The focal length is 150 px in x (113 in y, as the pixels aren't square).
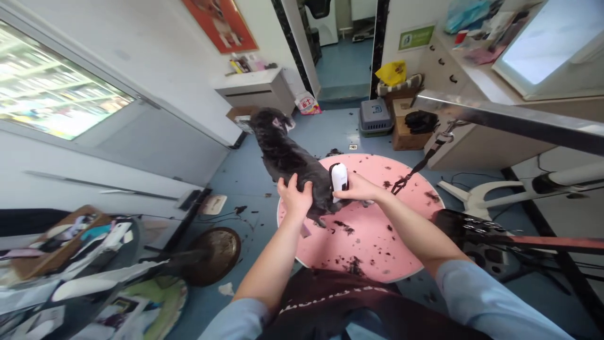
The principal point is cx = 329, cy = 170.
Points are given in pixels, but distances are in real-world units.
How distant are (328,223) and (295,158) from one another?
408 millimetres

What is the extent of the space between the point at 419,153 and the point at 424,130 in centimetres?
37.9

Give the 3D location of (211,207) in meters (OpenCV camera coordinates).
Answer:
(-1.505, 0.621, 1.902)

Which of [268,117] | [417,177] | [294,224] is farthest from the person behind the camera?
[417,177]

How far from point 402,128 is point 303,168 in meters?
1.39

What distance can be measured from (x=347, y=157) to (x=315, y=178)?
435 mm

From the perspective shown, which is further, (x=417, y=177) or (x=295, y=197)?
(x=417, y=177)

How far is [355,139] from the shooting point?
1.88 m

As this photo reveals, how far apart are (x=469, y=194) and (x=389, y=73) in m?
1.80

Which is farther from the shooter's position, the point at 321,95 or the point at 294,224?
the point at 321,95

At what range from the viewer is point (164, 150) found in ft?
5.48

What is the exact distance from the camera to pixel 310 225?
0.65m

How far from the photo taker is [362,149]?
5.945 ft

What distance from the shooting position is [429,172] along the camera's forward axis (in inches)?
58.72

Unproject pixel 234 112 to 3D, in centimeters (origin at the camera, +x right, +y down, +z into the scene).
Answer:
(-131.6, -108.3, 206.9)

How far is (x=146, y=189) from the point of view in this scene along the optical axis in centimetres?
162.3

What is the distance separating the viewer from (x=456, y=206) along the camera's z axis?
1346 mm

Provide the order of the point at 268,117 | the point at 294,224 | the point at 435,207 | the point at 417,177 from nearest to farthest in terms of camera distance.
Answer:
the point at 294,224, the point at 268,117, the point at 435,207, the point at 417,177

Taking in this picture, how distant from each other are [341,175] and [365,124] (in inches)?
61.28

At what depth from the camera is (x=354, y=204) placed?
2.175ft

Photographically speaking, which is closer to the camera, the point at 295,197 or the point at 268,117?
the point at 295,197

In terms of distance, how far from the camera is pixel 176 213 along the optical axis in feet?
5.69

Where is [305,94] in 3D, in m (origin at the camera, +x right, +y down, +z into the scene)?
(-0.341, -1.432, 2.105)
